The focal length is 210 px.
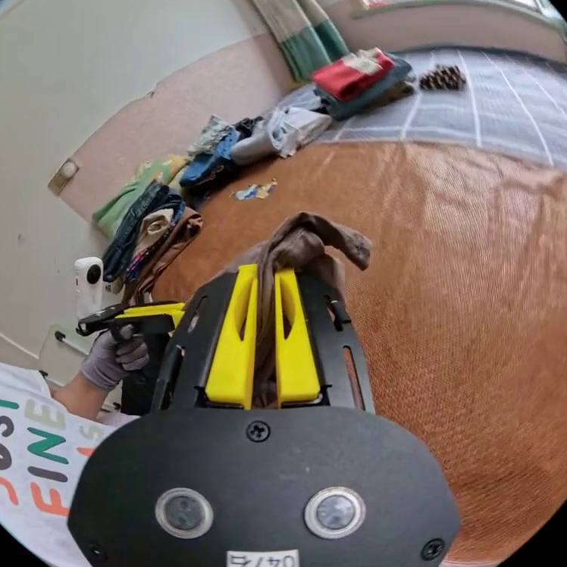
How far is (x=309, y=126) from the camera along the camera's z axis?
29.44 inches

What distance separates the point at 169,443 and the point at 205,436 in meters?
0.010

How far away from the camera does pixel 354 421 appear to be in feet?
0.164

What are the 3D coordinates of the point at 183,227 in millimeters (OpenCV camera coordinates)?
(-403, -223, 789)

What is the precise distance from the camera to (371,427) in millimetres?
48

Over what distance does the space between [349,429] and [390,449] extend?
13 millimetres

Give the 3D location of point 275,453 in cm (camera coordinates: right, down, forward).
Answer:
(-0.2, 4.2, 4.3)

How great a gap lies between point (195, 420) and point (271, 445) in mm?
21

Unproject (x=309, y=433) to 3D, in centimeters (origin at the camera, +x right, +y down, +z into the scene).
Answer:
(0.7, 3.9, 4.8)

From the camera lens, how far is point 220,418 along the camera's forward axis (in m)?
0.050

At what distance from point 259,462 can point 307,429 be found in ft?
0.048

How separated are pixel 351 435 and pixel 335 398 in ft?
0.050

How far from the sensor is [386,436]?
46 mm

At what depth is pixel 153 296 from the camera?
756mm

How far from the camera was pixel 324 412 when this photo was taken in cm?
5.2

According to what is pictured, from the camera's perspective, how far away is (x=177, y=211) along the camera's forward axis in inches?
30.55

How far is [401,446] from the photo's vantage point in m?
0.043

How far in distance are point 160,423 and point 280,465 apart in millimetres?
34
